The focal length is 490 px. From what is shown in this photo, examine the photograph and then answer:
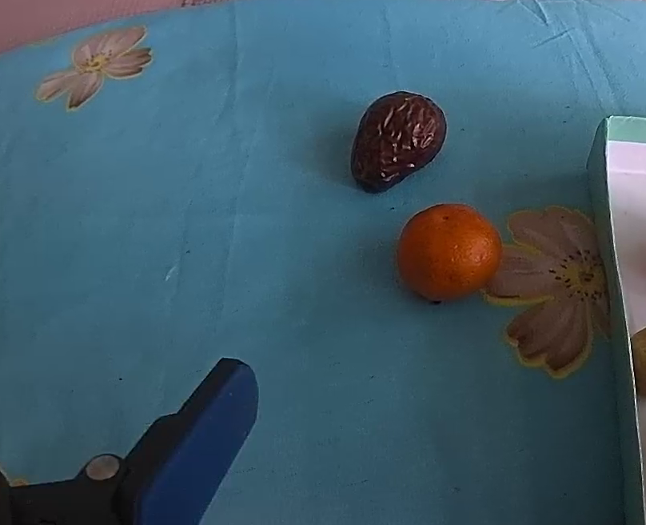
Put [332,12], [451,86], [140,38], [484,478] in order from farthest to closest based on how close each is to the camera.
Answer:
[140,38] → [332,12] → [451,86] → [484,478]

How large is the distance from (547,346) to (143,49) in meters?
0.288

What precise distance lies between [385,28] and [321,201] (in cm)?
12.4

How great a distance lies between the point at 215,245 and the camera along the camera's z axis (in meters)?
0.200

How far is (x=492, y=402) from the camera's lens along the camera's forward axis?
0.494 ft

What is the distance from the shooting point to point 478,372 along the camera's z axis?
15.7 centimetres

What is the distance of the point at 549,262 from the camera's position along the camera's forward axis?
17.2cm

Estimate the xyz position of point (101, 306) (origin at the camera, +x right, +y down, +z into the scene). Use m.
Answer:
(-0.096, 0.020, 0.194)

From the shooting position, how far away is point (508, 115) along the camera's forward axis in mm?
211

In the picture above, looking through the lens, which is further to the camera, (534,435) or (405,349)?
(405,349)

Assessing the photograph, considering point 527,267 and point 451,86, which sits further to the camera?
point 451,86

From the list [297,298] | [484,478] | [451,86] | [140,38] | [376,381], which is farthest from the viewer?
[140,38]

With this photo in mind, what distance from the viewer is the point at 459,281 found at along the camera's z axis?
0.156 metres

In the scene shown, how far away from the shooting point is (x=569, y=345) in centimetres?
15.5

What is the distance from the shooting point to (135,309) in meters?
0.191

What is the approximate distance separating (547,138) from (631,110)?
0.053 m

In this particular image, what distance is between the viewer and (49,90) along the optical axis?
28.0 cm

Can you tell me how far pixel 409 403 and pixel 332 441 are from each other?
29 millimetres

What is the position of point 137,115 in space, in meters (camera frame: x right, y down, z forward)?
(-0.106, -0.076, 0.250)

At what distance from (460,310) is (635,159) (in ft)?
0.337

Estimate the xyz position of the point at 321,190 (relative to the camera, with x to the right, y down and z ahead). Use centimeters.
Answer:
(-0.1, -3.0, 20.6)

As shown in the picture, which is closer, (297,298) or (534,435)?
(534,435)

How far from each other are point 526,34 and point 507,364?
0.192m
